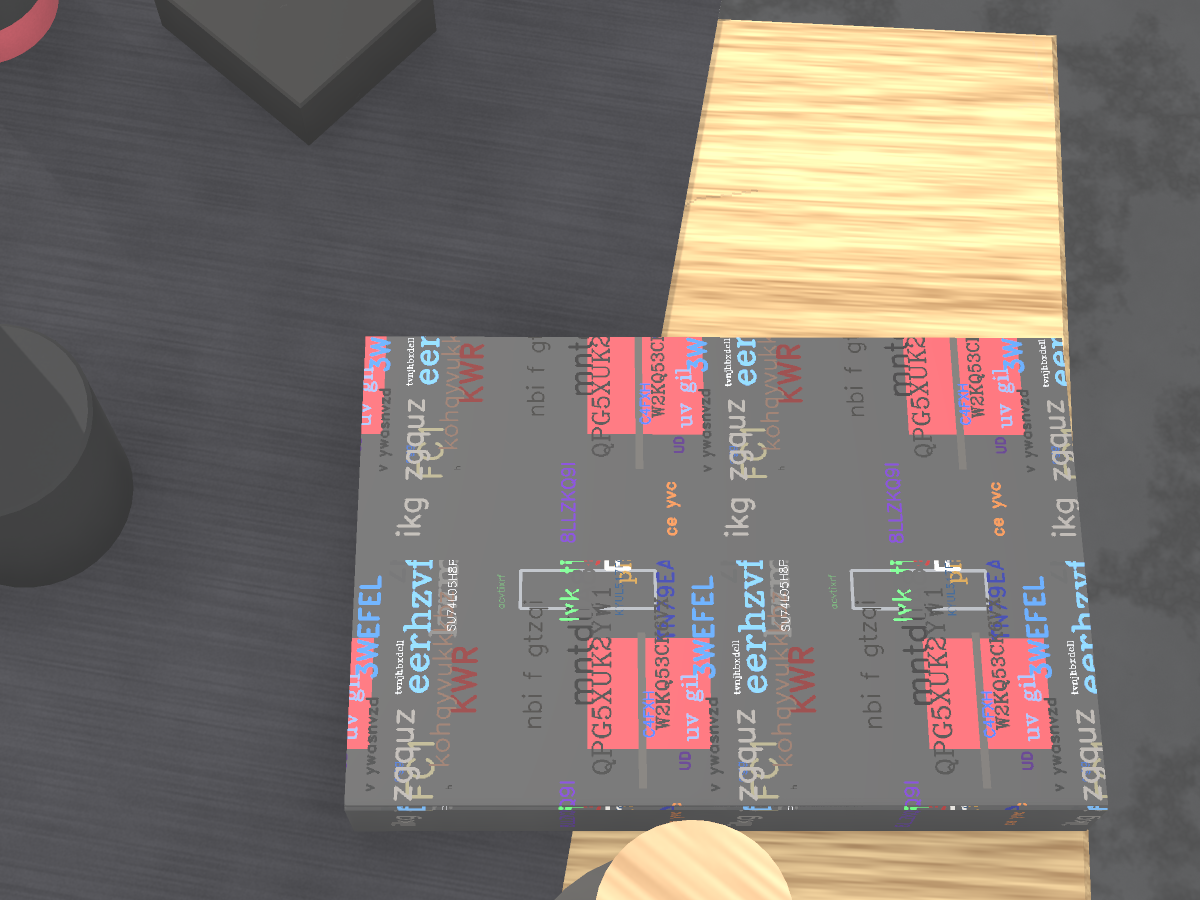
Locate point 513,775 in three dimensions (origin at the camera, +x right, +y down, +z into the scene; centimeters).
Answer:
(-2.2, 8.3, 52.7)

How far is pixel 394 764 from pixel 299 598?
0.07 metres

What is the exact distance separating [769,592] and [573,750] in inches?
2.63

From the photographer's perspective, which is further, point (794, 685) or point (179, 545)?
point (179, 545)

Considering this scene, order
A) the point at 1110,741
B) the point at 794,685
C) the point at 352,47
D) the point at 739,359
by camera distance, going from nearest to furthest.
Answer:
the point at 794,685
the point at 739,359
the point at 352,47
the point at 1110,741

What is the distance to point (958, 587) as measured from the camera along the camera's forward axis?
0.55 metres

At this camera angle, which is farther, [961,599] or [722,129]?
[722,129]

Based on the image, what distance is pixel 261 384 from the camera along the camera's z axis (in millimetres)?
596

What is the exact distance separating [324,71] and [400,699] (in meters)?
0.19

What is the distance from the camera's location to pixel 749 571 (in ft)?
1.80

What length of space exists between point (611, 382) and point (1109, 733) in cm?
82.8

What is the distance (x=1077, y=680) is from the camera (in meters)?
0.54

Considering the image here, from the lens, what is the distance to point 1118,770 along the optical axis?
1.30 metres

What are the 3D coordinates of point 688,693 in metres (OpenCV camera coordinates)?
(0.023, 0.063, 0.535)

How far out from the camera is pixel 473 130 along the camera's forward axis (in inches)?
24.78

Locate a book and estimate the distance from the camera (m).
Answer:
(720,587), 0.547 m

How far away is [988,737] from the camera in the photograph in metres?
0.53

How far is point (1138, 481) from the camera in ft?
4.51
